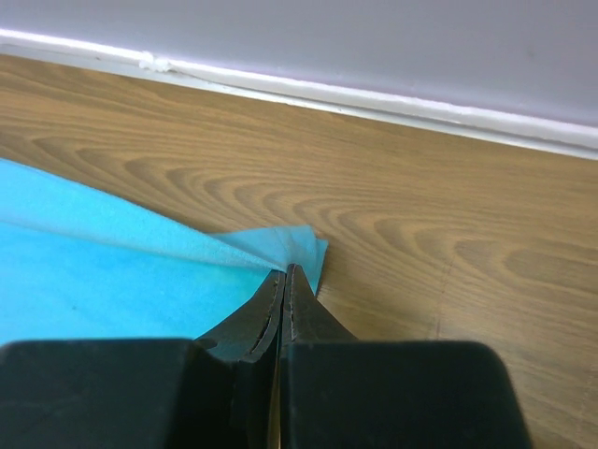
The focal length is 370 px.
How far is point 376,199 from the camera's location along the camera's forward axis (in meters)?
0.203

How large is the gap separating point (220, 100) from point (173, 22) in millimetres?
59

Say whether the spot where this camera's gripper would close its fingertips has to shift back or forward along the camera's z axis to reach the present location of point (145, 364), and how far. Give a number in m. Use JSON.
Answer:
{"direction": "back", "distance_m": 0.116}

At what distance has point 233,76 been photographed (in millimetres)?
255

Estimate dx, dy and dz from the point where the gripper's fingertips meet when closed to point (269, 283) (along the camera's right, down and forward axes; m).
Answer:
(-0.005, -0.001, -0.027)

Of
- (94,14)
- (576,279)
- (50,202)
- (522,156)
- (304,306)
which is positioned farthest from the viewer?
(94,14)

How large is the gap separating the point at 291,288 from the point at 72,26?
309 mm

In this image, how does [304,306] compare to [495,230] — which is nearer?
[304,306]

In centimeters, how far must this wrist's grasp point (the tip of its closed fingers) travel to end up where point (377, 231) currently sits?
7.0

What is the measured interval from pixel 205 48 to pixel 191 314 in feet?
0.599

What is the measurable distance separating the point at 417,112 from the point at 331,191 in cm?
6.8

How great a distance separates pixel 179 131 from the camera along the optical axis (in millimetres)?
250

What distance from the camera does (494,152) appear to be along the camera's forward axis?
0.636ft

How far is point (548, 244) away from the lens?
176 millimetres

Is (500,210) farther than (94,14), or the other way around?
(94,14)

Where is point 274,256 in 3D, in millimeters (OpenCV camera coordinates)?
(-14, 16, 197)

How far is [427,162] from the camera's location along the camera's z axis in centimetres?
20.1

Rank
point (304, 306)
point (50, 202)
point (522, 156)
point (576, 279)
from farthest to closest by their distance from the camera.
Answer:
point (50, 202) → point (522, 156) → point (576, 279) → point (304, 306)

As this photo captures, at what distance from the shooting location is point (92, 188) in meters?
0.240

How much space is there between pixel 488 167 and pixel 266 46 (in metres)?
0.151

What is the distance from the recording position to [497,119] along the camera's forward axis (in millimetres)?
200

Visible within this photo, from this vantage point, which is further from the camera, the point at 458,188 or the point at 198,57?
the point at 198,57

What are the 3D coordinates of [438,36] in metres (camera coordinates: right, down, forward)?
(0.067, -0.093, 0.178)

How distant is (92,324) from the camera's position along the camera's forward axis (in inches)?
8.45

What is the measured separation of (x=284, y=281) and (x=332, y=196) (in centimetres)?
9.5

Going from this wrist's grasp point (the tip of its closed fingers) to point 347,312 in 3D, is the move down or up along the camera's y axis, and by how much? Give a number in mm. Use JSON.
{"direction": "down", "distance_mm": 25}

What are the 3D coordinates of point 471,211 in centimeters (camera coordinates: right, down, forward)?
(8.8, -0.8, 18.9)
